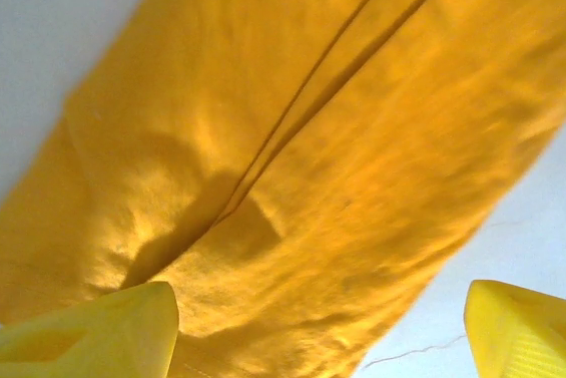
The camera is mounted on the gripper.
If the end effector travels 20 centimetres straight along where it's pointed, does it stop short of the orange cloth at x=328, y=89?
no

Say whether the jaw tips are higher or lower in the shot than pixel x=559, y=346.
higher

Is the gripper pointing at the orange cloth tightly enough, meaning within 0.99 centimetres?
no

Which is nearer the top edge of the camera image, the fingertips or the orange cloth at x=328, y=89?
the orange cloth at x=328, y=89

